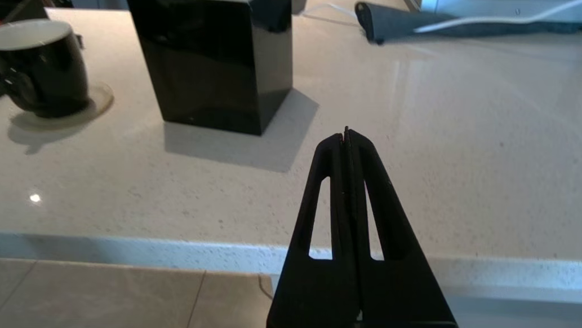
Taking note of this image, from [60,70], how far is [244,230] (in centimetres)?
29.5

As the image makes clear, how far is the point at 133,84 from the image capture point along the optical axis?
528mm

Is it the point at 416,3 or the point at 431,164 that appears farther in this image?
the point at 416,3

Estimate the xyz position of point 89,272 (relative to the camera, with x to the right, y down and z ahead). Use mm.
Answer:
(-711, 385, 1332)

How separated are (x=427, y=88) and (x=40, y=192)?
0.473 metres

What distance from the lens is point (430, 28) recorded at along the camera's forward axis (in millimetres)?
626

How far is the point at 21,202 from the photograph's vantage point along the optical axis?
357 millimetres

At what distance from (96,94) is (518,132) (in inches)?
21.41

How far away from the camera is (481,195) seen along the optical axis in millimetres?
344

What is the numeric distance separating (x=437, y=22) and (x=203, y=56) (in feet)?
1.487

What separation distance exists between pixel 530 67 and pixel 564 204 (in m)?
0.309

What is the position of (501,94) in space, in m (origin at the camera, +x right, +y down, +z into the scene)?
(0.293, -0.096, 0.485)

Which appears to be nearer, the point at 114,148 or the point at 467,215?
the point at 467,215

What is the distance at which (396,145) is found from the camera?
40.5 centimetres

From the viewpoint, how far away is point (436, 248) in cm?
30.1

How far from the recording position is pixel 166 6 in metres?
0.353

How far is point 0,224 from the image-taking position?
0.337 meters

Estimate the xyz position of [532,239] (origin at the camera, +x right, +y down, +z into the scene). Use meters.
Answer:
(0.212, 0.066, 0.303)

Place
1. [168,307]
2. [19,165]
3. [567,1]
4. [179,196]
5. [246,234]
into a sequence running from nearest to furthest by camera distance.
[246,234] → [179,196] → [19,165] → [567,1] → [168,307]

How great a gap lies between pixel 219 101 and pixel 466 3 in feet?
1.672

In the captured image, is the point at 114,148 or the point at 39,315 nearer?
the point at 114,148

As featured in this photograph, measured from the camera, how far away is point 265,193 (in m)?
0.353

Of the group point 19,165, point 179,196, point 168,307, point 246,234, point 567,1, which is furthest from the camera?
point 168,307
